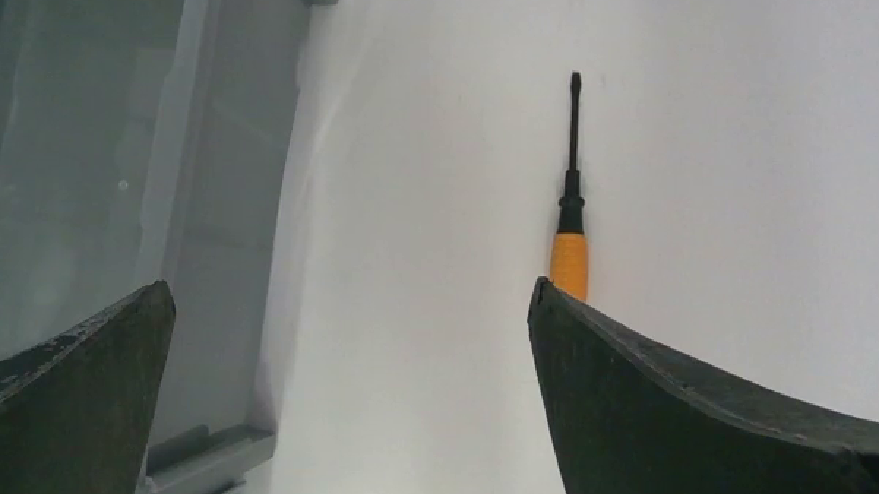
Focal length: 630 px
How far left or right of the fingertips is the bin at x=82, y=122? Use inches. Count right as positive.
-8.4
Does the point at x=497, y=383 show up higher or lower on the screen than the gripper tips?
lower
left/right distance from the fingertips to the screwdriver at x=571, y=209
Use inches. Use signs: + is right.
5.2
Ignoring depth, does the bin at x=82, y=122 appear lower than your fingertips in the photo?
no
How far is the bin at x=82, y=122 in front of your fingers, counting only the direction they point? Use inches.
11.5
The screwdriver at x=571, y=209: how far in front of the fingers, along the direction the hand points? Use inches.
6.5
